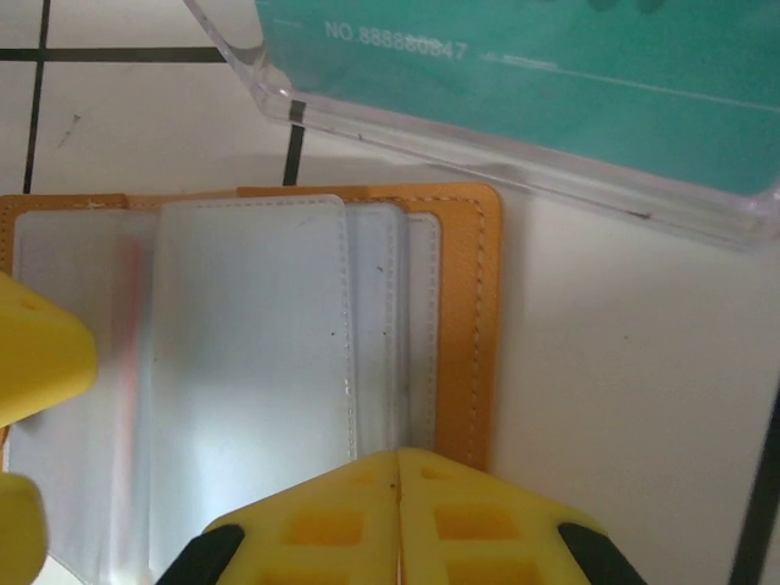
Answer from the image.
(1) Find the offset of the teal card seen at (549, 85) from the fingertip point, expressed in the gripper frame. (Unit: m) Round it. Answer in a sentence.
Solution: Move 0.02 m to the right, 0.07 m up and 0.01 m forward.
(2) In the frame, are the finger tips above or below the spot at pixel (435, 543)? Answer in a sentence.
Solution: The finger tips appear above the spot at pixel (435, 543) in the frame.
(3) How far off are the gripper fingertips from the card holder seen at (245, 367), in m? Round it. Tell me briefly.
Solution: My estimate: 0.04 m.
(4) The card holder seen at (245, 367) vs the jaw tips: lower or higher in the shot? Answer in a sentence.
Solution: The card holder seen at (245, 367) is higher in the shot.
